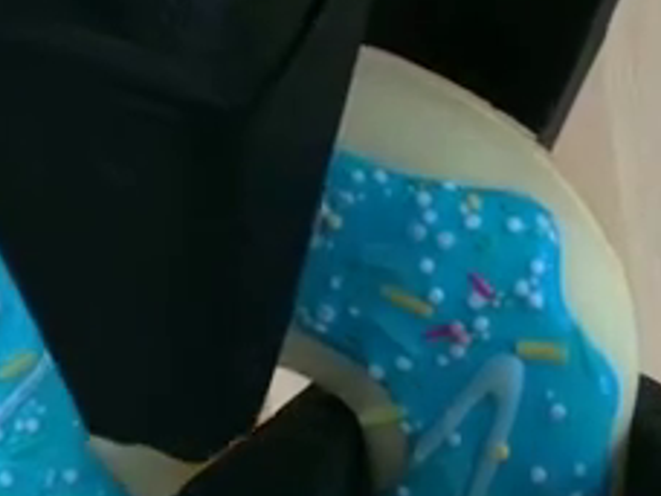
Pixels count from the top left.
The 3D distance between the point at 91,239 and the point at 120,422 comes to 0.019 metres.
The z-distance from the camera to the point at 120,422 is 0.077 metres.
Between the point at 91,239 and the point at 514,91, the one closer to the camera is the point at 91,239.
Along the optical axis, the point at 471,15 is offset behind the point at 268,474 by 0.029 metres.
